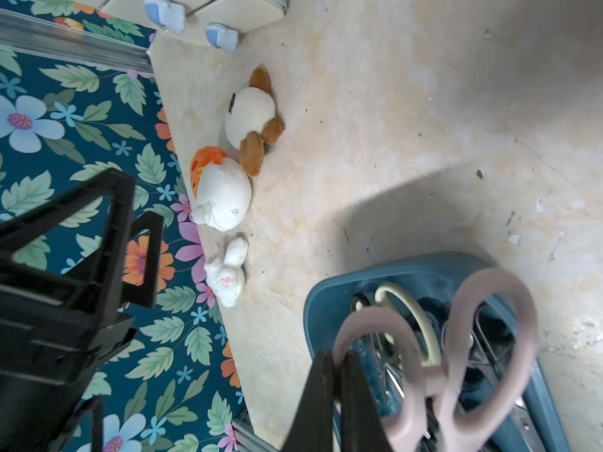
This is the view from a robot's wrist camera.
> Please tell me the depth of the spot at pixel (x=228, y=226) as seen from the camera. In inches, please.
13.1 in
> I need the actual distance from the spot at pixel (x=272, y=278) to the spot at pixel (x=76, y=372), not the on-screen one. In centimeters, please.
21.9 cm
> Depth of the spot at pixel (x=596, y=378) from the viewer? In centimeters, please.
13.5 cm
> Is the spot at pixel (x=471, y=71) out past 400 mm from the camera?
nope
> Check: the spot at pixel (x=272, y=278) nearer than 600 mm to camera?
yep
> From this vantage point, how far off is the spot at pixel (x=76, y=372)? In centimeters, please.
14.0 cm
